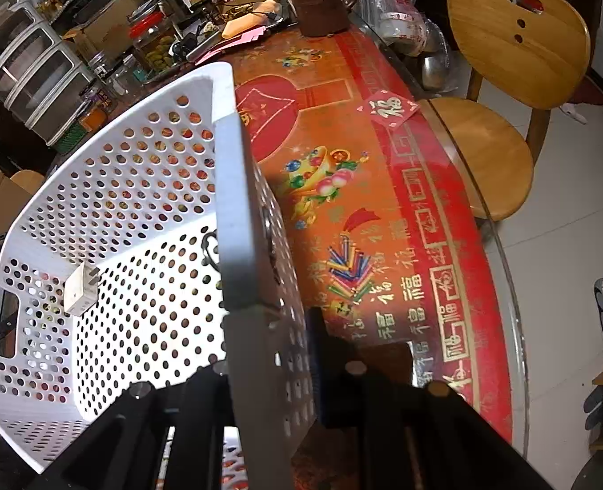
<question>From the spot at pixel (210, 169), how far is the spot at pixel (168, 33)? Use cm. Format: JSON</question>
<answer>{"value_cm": 48.5}</answer>
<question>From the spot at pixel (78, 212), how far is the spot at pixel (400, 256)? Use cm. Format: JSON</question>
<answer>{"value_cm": 27.3}</answer>
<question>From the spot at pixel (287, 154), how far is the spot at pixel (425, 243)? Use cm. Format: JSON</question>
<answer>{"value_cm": 15.0}</answer>
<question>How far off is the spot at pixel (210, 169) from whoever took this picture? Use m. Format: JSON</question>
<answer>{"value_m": 0.188}</answer>
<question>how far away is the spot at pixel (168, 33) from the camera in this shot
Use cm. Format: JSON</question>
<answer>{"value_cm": 39.1}</answer>
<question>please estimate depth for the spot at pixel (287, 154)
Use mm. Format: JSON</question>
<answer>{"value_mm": 251}</answer>
